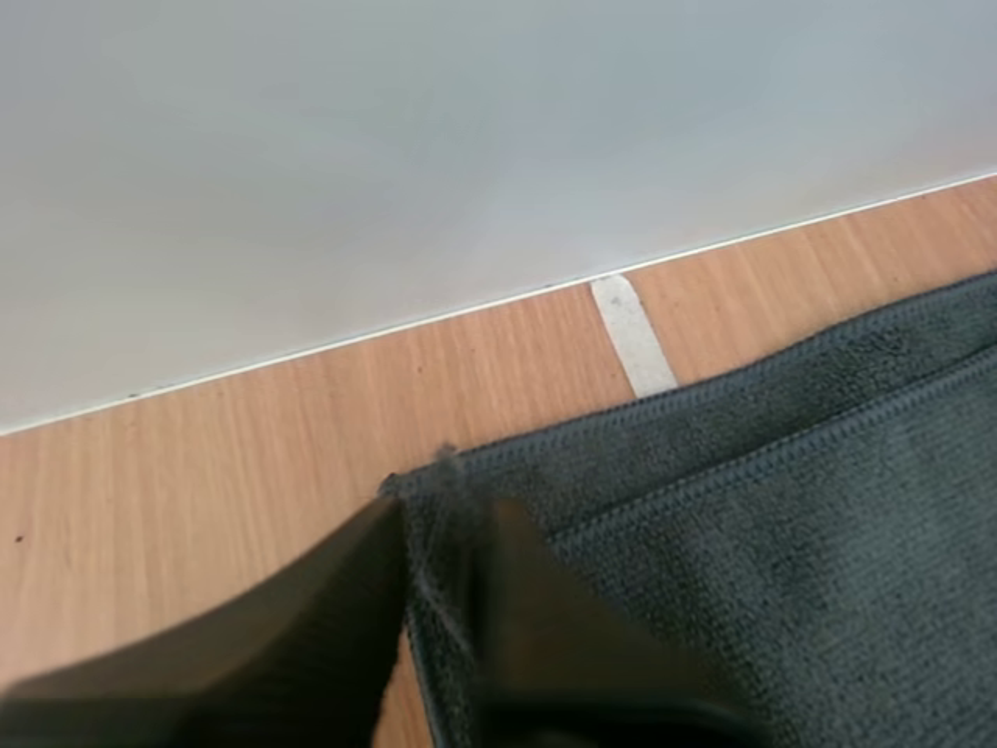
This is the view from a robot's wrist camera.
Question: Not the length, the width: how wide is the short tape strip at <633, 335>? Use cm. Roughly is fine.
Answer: 1

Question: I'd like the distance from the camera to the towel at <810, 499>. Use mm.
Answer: 137

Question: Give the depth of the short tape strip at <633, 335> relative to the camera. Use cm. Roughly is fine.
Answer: 16

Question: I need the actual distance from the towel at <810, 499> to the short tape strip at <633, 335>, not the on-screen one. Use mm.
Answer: 57

